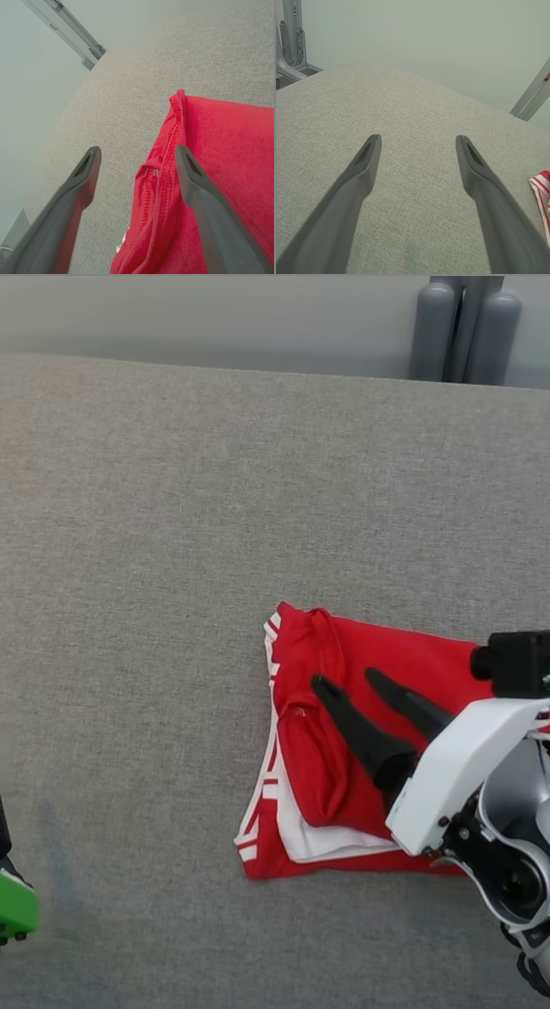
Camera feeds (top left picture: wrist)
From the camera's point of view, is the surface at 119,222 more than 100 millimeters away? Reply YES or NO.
YES.
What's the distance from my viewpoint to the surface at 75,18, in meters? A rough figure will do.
Somewhere near 0.94 meters.
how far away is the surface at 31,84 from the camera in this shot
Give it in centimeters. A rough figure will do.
The depth is 91 centimeters.
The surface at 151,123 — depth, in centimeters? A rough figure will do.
The camera is 24 centimeters from the surface at 151,123.
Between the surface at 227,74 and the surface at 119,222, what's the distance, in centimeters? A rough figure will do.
Approximately 19 centimeters.
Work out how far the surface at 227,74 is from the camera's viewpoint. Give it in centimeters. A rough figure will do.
Its depth is about 20 centimeters.
